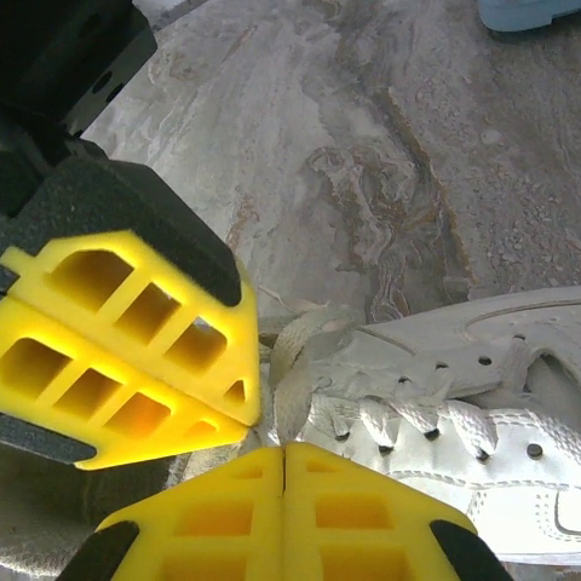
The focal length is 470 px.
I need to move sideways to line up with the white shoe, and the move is 6 centimetres to the right.
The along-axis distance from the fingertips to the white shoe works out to 3 centimetres.
